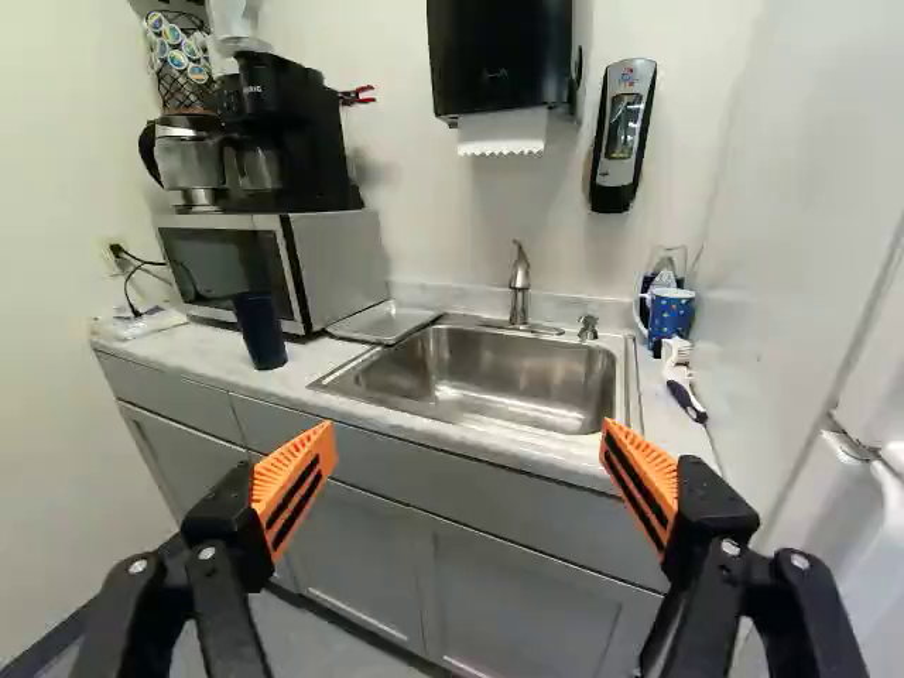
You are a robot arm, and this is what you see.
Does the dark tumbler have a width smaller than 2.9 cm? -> nope
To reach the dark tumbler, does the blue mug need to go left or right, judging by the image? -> left
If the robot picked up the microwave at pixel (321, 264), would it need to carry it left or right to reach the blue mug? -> right
